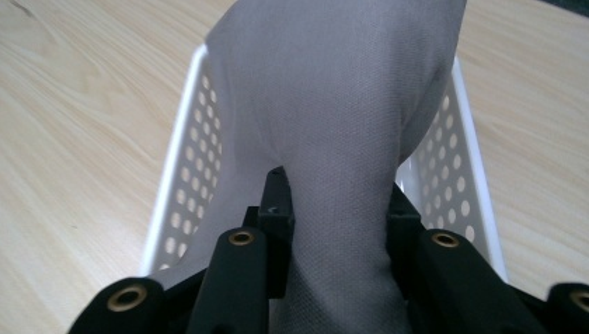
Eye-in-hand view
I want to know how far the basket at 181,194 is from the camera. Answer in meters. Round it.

around 0.18m

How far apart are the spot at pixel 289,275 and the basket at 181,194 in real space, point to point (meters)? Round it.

around 0.12m

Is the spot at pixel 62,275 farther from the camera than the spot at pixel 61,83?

no

